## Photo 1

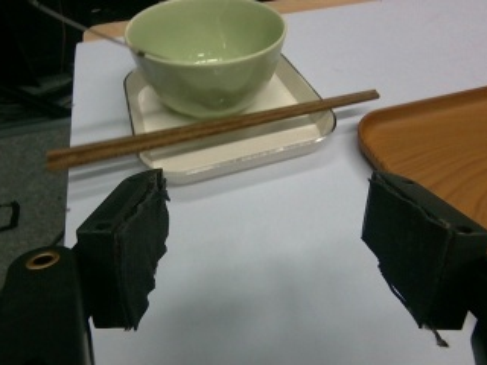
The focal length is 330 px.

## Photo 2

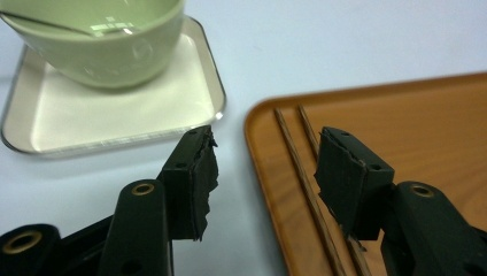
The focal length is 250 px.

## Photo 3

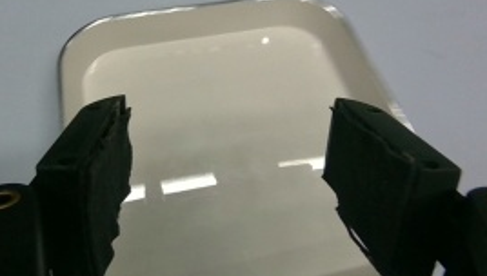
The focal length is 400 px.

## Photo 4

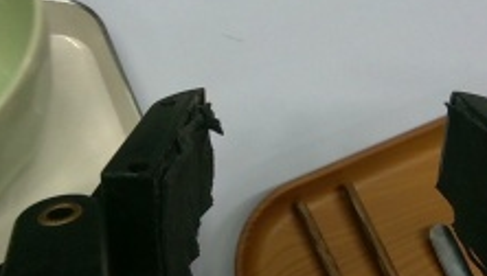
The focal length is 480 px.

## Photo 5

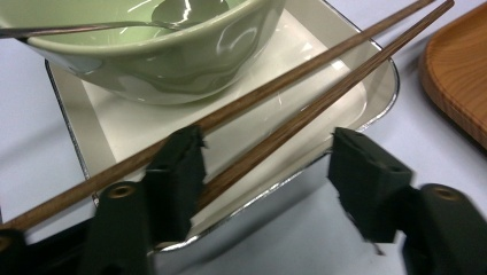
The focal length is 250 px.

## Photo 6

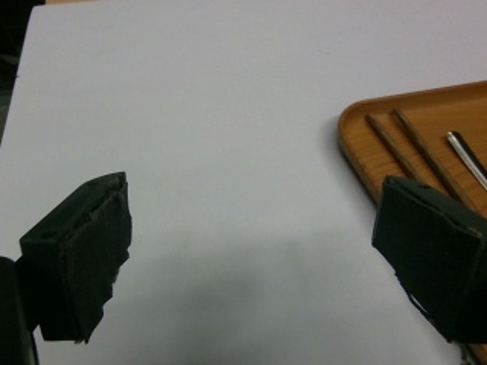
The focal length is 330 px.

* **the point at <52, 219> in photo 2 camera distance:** 14.8 centimeters.
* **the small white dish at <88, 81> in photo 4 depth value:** 21.7 centimeters.
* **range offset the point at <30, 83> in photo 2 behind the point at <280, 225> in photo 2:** 3.9 centimeters.
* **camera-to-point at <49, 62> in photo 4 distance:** 16.5 centimeters.
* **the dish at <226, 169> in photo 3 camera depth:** 18.3 centimeters.
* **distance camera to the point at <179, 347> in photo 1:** 16.1 centimeters.
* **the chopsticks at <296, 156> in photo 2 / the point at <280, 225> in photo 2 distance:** 5.4 centimeters.
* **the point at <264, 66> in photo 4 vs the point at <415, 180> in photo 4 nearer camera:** The point at <415, 180> in photo 4.
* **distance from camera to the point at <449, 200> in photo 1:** 21.7 centimeters.
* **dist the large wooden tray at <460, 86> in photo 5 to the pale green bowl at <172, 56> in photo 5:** 14.3 centimeters.
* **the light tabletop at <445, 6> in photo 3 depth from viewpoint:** 26.1 centimeters.
